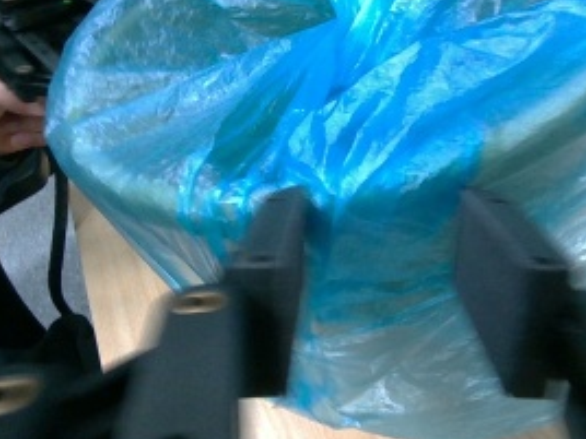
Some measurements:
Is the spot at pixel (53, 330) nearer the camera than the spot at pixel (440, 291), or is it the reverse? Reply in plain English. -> The closer one is the spot at pixel (440, 291).
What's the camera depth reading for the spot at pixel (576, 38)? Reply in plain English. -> 111 mm, roughly.
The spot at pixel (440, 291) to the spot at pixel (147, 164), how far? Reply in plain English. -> Roughly 92 mm.
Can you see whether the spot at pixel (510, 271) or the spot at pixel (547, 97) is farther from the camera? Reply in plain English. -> The spot at pixel (547, 97) is farther.
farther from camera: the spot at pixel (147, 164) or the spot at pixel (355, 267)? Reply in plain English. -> I think the spot at pixel (147, 164).
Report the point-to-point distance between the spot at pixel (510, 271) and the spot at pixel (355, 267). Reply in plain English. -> Around 45 mm.
